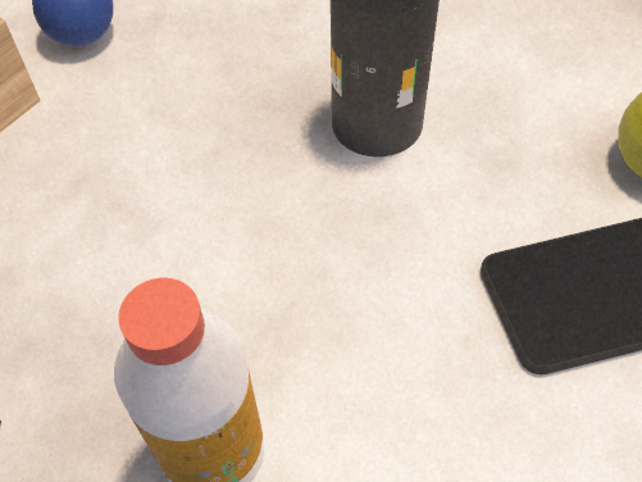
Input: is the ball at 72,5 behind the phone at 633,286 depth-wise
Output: yep
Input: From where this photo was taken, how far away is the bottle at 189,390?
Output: 11.8 inches
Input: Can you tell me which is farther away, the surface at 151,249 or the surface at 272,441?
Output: the surface at 151,249
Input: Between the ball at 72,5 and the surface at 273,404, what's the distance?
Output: 12.2 inches
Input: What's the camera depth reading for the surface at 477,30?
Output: 22.7 inches
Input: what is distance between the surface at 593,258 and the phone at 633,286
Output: 1.0 inches
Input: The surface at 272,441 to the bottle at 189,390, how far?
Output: 4.7 inches
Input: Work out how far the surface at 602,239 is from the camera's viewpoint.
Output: 18.3 inches
